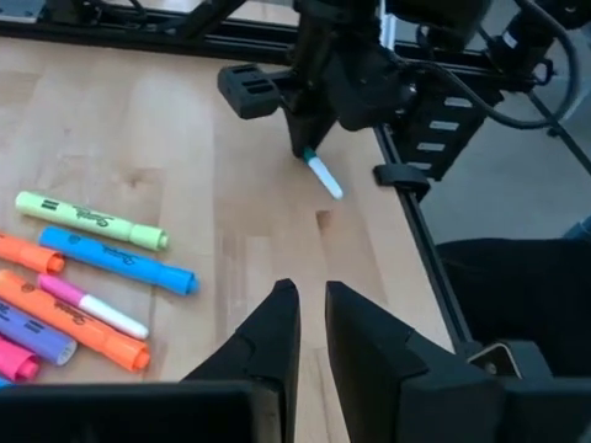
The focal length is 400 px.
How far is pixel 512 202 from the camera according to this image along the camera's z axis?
5.719 ft

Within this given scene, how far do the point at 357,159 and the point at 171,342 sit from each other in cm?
27.1

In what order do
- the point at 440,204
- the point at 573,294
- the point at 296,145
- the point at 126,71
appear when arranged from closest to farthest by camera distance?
the point at 296,145 → the point at 126,71 → the point at 573,294 → the point at 440,204

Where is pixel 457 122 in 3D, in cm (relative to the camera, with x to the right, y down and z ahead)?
(24.6, -15.1, 62.4)

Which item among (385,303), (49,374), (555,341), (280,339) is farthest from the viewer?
(555,341)

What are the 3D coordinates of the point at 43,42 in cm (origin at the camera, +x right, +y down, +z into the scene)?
(-29.9, -21.3, 45.2)

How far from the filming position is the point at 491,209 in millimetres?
1678

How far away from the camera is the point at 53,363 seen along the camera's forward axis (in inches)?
9.41

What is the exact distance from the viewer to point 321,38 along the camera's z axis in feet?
0.97

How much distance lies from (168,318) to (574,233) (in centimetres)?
78.0

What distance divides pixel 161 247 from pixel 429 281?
0.23 metres

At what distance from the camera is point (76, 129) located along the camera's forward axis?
1.237 ft

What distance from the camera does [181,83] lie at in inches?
17.97

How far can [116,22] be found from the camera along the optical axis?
475 millimetres

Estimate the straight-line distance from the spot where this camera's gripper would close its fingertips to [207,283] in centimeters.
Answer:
21.1

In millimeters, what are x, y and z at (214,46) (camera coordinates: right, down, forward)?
(-101, -219, 492)

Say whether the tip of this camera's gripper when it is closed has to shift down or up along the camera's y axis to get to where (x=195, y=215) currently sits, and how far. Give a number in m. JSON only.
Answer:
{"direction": "up", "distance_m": 0.025}

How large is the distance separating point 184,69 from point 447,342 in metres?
0.41

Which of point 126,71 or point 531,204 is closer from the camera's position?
point 126,71

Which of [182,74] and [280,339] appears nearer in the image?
[280,339]

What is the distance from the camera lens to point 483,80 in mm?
582

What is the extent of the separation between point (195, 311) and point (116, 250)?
0.245ft

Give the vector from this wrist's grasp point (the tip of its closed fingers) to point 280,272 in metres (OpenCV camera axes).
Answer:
(-0.016, 0.022, 0.216)

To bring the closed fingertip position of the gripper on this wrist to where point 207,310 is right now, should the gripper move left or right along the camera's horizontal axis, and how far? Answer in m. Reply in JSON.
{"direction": "left", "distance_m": 0.069}

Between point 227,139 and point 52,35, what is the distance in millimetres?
258

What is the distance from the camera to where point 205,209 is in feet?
1.15

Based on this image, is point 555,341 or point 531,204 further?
point 531,204
